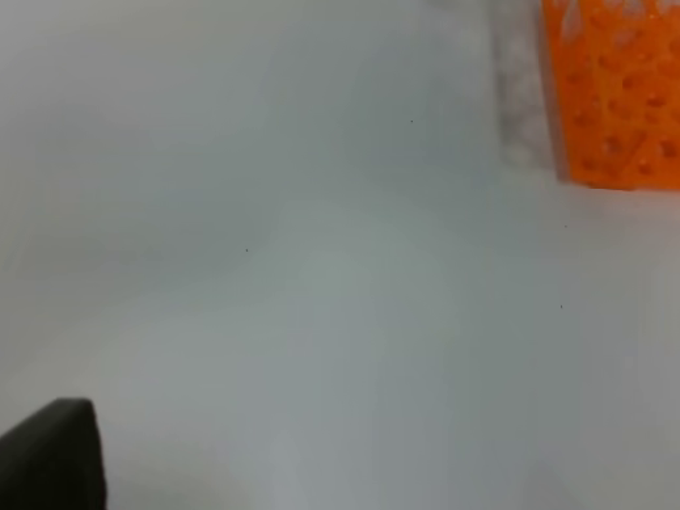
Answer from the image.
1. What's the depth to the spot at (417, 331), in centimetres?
39 cm
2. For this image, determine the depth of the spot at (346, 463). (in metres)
0.35 m
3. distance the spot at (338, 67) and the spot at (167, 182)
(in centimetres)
14 cm
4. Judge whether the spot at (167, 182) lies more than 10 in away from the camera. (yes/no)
yes
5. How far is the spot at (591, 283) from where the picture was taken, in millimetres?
424 mm
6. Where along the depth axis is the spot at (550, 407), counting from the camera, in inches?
15 in
